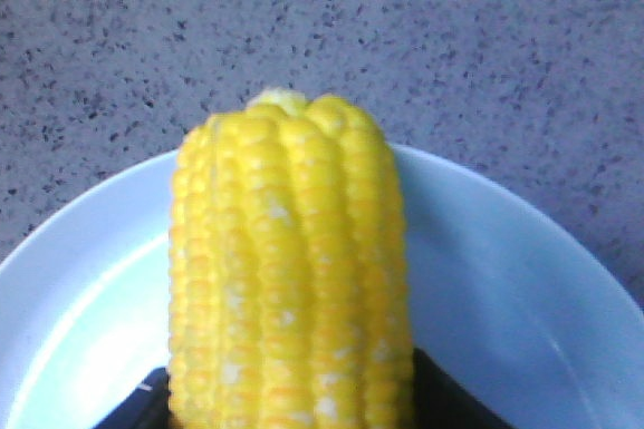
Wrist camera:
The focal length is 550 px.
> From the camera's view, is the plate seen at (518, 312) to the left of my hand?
No
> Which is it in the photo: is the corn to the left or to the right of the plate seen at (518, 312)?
Left
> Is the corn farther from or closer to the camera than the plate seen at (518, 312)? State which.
Closer
